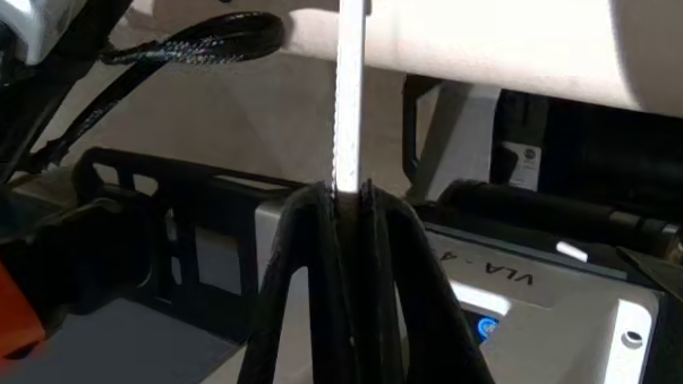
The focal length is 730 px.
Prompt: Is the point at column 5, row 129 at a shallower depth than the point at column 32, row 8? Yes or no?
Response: no

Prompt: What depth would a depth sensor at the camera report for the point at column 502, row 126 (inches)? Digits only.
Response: 35.8

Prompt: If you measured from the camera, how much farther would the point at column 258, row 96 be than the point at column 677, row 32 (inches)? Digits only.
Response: 45.2

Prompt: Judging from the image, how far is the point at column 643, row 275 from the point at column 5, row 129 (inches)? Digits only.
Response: 14.0

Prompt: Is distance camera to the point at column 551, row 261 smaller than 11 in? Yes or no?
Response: no

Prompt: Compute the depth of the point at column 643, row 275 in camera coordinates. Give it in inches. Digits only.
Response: 17.2

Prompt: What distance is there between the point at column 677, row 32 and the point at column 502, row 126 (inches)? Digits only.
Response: 25.9

